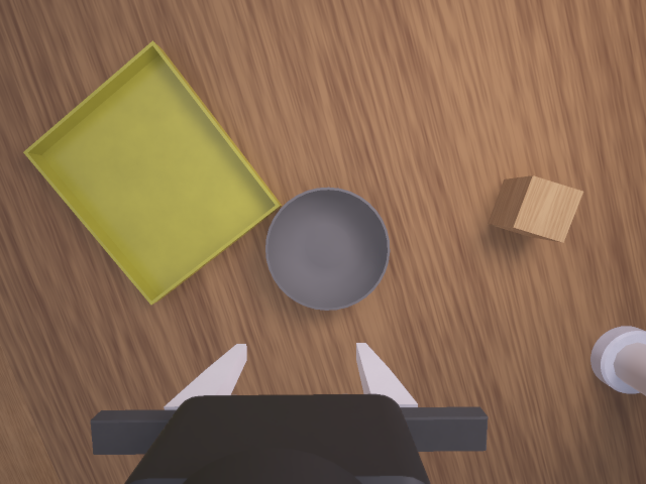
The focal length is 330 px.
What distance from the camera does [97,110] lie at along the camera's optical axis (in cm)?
42.9

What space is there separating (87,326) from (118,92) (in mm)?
324

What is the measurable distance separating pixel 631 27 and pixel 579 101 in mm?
104

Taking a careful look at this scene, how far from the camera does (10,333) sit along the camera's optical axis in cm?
47.0

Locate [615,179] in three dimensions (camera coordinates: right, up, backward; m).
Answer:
(0.384, 0.082, -0.432)

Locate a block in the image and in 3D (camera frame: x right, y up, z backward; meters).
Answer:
(535, 208), at (0.244, 0.039, -0.377)

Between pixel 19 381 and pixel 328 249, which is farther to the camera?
pixel 19 381

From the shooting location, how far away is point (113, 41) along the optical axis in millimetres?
421

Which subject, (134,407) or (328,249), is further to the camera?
(134,407)

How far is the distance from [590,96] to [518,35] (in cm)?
12.2

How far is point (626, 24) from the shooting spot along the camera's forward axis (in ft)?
1.345

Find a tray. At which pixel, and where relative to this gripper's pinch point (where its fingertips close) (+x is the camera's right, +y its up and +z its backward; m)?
(152, 174), offset (-0.216, 0.143, -0.277)

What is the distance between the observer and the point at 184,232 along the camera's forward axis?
44.6cm

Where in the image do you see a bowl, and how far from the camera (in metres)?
[327,248], 0.445 metres

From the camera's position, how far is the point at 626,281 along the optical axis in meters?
0.448

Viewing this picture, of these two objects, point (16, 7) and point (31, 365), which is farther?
point (31, 365)

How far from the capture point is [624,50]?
41.4 centimetres

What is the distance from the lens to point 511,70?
418 millimetres

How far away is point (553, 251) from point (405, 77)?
0.306m

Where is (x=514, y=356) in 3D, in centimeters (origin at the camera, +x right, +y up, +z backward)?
(26.9, -16.1, -46.3)
